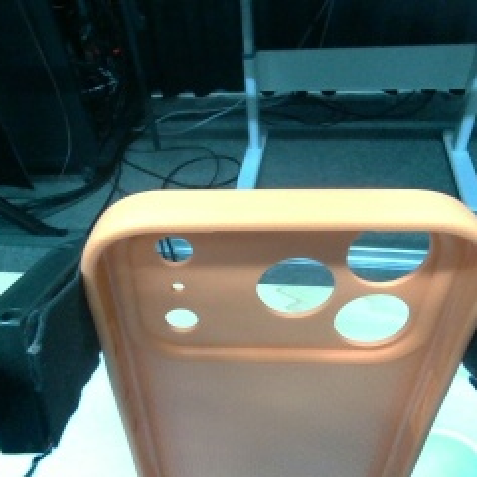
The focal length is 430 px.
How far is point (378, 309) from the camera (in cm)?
38.0
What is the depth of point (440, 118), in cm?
180.0
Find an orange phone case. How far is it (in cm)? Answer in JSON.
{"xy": [257, 394], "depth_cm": 9.9}
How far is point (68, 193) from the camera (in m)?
1.589
